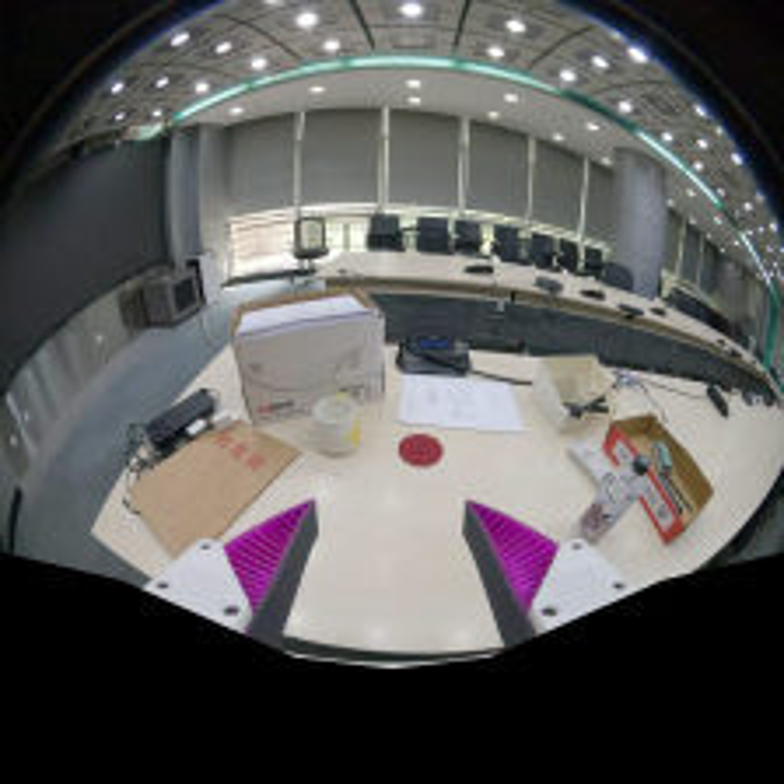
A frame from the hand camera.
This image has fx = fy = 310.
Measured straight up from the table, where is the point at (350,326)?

20.9 cm.

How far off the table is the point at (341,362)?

12.8 cm.

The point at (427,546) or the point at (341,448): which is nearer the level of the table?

The point at (427,546).

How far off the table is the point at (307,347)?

17.7 cm.

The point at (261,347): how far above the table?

19.5 cm.

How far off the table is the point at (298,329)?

21.9 cm.

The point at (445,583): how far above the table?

0.0 cm.

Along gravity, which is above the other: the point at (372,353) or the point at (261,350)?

The point at (261,350).

